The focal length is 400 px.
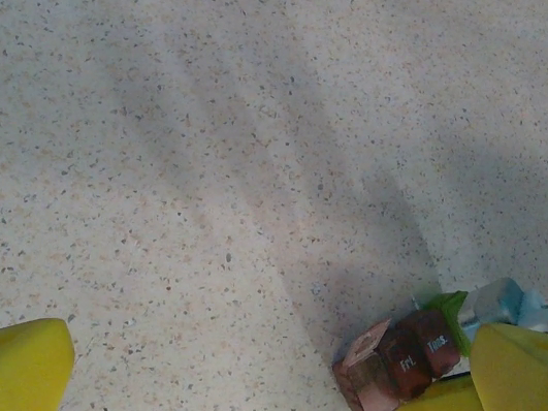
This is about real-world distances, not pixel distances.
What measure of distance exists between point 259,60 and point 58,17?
13.5 cm

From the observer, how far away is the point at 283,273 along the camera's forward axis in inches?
10.58

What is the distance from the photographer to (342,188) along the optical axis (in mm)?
299

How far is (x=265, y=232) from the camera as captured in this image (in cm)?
26.9

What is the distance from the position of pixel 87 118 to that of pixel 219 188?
0.092 metres

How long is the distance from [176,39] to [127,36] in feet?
0.108

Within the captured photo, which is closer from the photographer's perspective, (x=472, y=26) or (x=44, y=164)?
(x=44, y=164)

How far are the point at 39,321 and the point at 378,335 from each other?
217 millimetres

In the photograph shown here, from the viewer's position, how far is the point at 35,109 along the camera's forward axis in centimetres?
23.1

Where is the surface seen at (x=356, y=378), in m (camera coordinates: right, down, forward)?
(0.051, 0.107, 0.251)

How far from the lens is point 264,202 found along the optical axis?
27.3cm

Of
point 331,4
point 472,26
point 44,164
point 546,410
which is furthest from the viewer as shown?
point 472,26

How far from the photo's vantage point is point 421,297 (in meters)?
0.305

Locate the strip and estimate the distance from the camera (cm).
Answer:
(404, 361), 26.2 cm

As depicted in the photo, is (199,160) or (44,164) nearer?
(44,164)

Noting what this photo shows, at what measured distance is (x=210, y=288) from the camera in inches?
9.79

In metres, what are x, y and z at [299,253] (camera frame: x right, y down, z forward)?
(0.017, 0.033, 0.276)

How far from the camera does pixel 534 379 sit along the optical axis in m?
0.074
